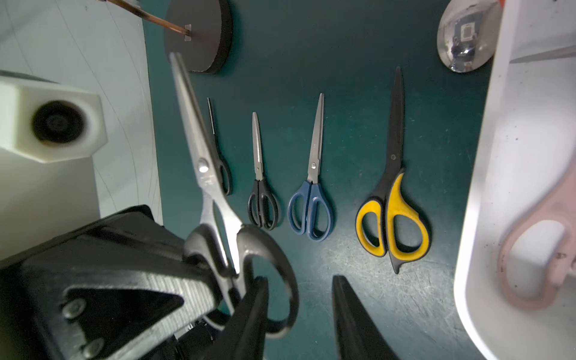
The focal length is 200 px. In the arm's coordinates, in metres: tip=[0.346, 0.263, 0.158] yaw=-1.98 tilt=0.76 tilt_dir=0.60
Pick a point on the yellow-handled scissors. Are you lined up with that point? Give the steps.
Yellow-handled scissors: at (385, 203)
Spot straight below the gripper: (384, 222)
Offset right in the image ≈ -0.002 m
Offset up in the image ≈ 0.017 m
Image right, in the arm's axes = (cos(yaw), sin(yaw)) = (cos(-1.98), sin(-1.98)) = (-0.398, -0.917)
Image up, in the arm's axes = (-sin(yaw), cos(yaw)) = (0.917, -0.398)
Move = offset right * image right + offset up * image up = -0.002 * (-0.398, -0.917) + 0.017 * (0.917, -0.398) = (0.016, -0.005) m
New position = tip + move = (0.346, 0.263) + (0.016, -0.005) = (0.362, 0.258) m
Length of the move = sqrt(0.016^2 + (-0.005)^2) = 0.017 m
Lined up (within 0.02 m)? 0.017 < 0.02, so yes
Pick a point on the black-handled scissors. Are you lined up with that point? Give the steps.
Black-handled scissors: at (262, 204)
Spot straight below the gripper: (384, 222)
Offset right in the image ≈ -0.172 m
Offset up in the image ≈ -0.008 m (measured in the arm's xy plane; from this camera angle, the point appears above the landing spot)
Image right, in the arm's axes = (cos(yaw), sin(yaw)) = (cos(-1.98), sin(-1.98)) = (-0.398, -0.917)
Image up, in the arm's axes = (-sin(yaw), cos(yaw)) = (0.917, -0.398)
Move = offset right * image right + offset up * image up = -0.172 * (-0.398, -0.917) + (-0.008) * (0.917, -0.398) = (0.061, 0.161) m
New position = tip + move = (0.346, 0.263) + (0.061, 0.161) = (0.407, 0.424) m
Length of the move = sqrt(0.061^2 + 0.161^2) = 0.172 m
Lined up (within 0.02 m)? 0.172 >= 0.02, so no
